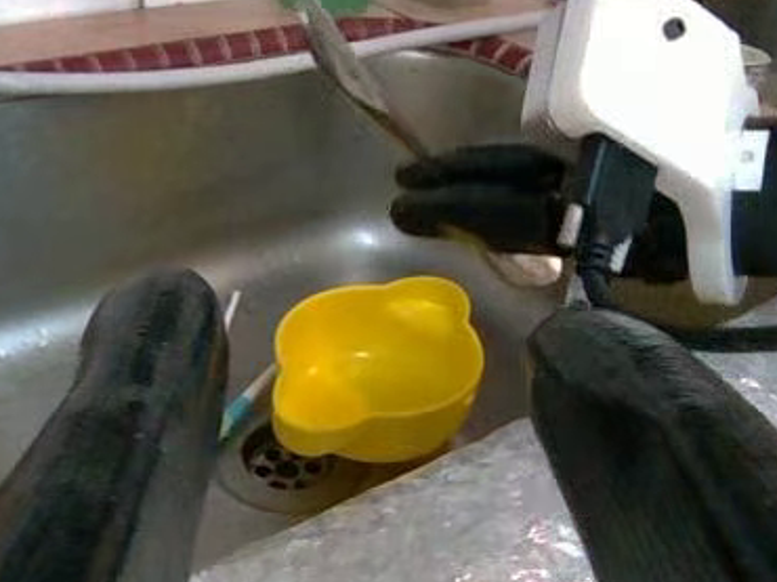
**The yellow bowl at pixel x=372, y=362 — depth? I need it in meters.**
Around 0.449 meters

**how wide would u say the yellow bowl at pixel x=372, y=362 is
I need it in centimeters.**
Around 10.5 centimeters

